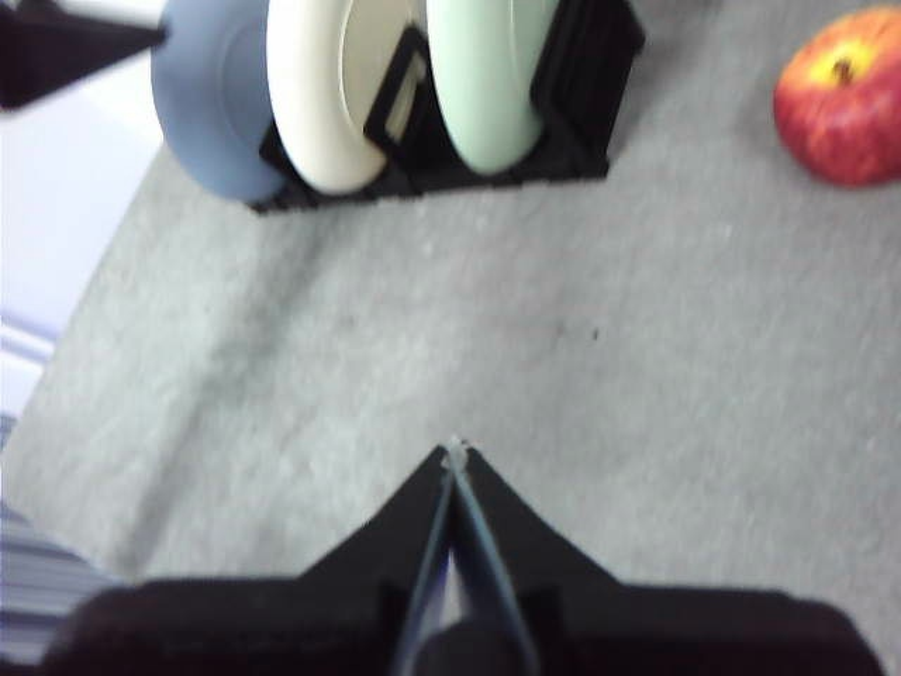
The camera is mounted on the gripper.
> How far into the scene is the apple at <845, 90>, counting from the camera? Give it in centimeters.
27.6 centimeters
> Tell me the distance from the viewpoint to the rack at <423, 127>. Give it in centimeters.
52.9 centimeters
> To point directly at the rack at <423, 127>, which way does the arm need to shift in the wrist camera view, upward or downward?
up
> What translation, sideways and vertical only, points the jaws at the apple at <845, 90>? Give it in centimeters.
16.7 centimeters right, 7.2 centimeters up
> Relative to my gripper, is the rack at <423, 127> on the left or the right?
left
